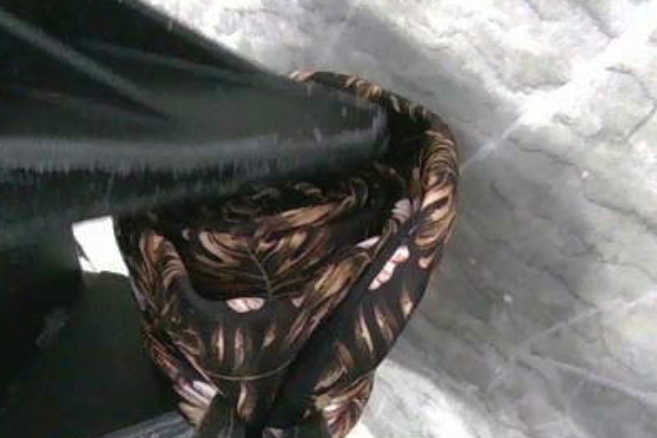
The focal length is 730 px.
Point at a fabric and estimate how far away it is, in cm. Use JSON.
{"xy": [280, 271], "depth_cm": 12.8}
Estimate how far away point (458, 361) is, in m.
0.16
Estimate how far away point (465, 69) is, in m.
0.13
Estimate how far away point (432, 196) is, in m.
0.12
